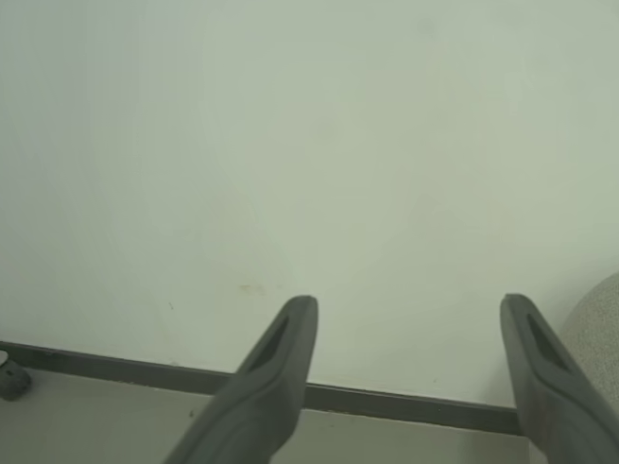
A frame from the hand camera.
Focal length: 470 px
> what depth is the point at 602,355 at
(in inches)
11.1 inches
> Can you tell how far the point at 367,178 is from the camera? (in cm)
46.9 centimetres
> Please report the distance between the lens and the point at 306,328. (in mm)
102 millimetres
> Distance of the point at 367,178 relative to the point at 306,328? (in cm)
37.9 centimetres
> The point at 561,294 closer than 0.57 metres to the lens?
yes
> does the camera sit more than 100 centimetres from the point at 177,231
no
